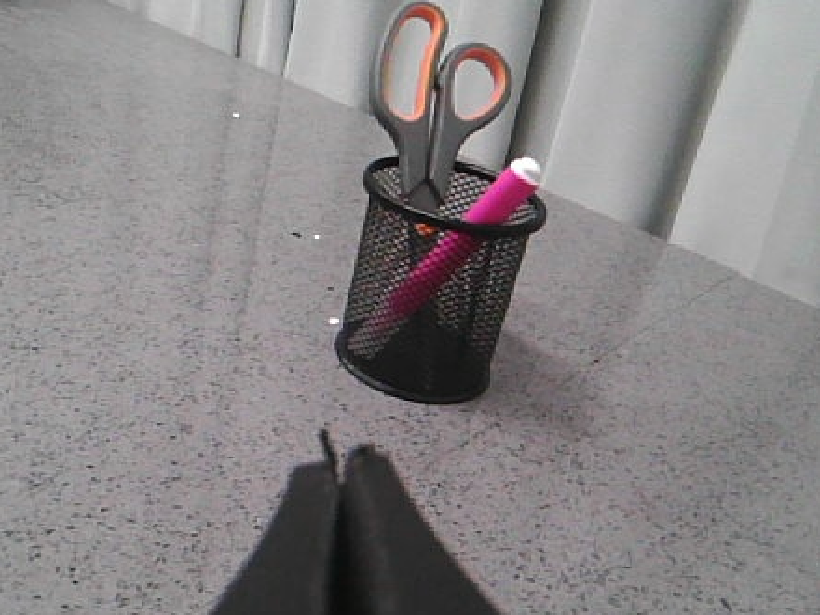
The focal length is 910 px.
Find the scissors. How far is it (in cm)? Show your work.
Position in the image: (427, 135)
Opposite edges: (373, 73), (471, 135)
Apparent size = √((471 - 373)² + (135 - 73)²) = 116 px
Actual size ≈ 5.9 cm
Distance from the camera = focal length · actual size / apparent size = 910 · 5.9 / 116 = 46.3 cm
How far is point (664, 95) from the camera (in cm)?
70.3
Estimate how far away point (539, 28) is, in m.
0.777
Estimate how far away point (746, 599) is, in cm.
35.5
